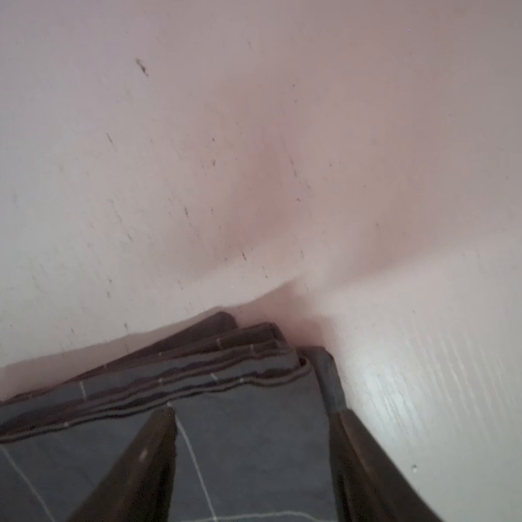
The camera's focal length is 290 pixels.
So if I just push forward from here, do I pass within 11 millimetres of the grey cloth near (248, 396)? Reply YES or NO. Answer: NO
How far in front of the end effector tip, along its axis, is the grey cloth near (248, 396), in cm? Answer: approx. 3 centimetres
